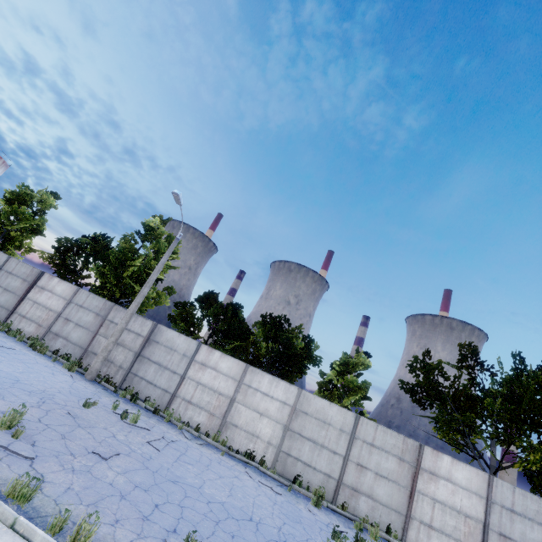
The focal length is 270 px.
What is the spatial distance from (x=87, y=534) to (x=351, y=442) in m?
10.8

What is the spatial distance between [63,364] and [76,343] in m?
2.10

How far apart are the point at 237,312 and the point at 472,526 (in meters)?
15.0

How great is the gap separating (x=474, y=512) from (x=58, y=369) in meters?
19.2

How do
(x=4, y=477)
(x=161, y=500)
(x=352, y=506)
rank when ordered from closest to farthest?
(x=4, y=477) < (x=161, y=500) < (x=352, y=506)

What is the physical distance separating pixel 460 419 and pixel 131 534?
18135 mm

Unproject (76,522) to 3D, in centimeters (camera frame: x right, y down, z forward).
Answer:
(-337, 437, 470)

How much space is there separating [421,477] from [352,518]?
355 cm

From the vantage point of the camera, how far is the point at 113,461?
7160 mm

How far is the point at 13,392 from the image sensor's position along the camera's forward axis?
8.38 meters

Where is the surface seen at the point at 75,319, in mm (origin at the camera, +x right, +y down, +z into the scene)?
(-11452, 2857, 15898)

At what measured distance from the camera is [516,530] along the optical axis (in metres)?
10.9

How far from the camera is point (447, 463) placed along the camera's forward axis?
39.1 feet

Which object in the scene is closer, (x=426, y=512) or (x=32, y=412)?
(x=32, y=412)

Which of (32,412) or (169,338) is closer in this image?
(32,412)

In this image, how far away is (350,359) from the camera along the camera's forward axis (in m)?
18.1

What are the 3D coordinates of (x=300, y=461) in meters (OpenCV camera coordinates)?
(1.33, 8.67, 12.30)

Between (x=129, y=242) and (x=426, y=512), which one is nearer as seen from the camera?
(x=426, y=512)

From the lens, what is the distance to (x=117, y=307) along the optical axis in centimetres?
1577

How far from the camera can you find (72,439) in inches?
286

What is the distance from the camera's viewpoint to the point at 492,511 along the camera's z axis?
1119cm

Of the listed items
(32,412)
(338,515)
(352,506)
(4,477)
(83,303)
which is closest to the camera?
(4,477)

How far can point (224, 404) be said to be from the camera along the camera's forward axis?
13508mm
